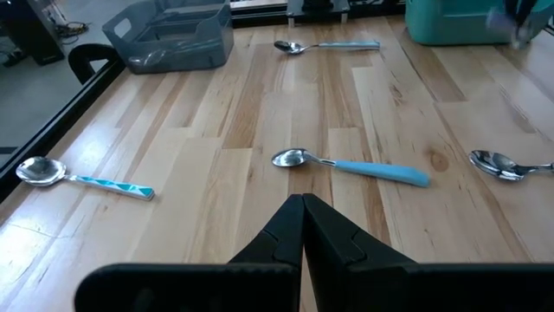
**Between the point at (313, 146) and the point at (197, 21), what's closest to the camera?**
the point at (313, 146)

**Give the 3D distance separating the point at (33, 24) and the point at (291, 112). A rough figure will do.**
~353 centimeters

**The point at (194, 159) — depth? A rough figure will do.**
~33 centimeters

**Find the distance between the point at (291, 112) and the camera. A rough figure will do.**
~37 centimeters

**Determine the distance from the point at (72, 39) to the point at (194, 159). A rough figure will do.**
~381 centimeters

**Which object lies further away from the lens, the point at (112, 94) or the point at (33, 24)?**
the point at (33, 24)

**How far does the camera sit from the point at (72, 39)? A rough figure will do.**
~312 centimeters

